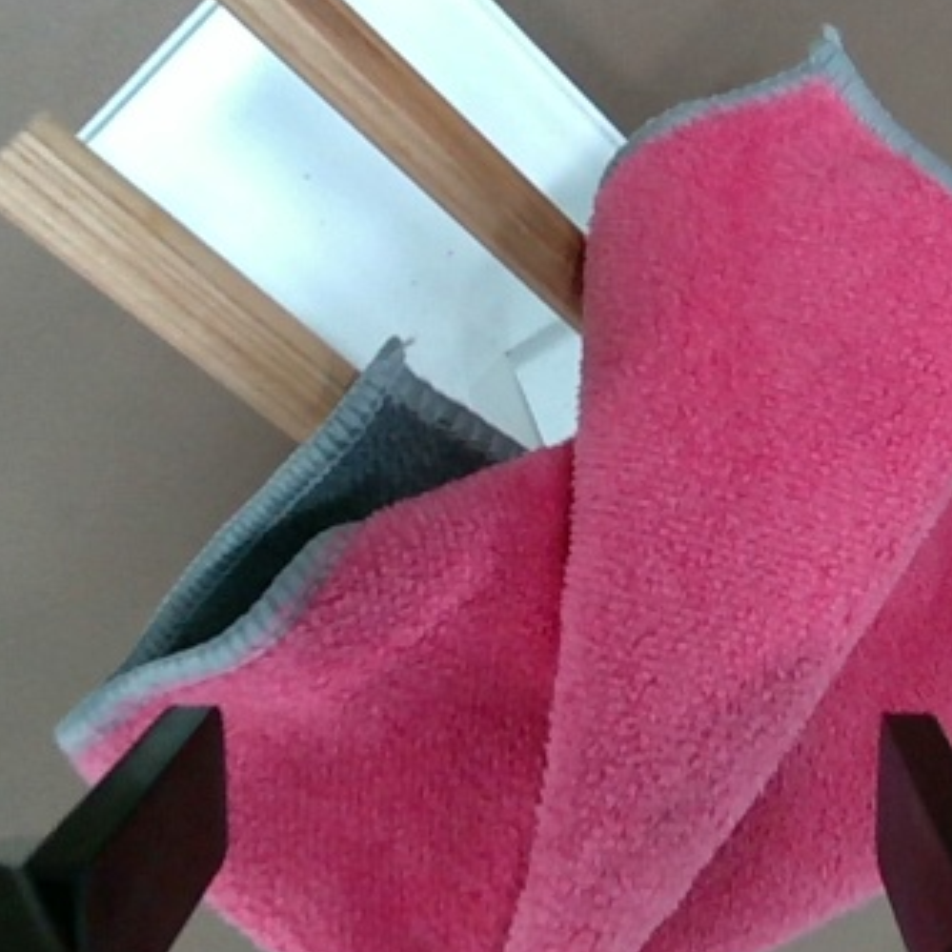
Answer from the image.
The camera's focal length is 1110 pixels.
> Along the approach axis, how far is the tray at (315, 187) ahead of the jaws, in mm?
That'd be 132mm.
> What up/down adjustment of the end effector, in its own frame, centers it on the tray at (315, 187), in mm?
It's 84mm up.
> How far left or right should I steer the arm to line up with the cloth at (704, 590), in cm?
About 2.2cm right.
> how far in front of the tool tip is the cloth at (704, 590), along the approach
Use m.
Something like 0.008m.
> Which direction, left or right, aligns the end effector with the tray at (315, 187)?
Hmm, left.
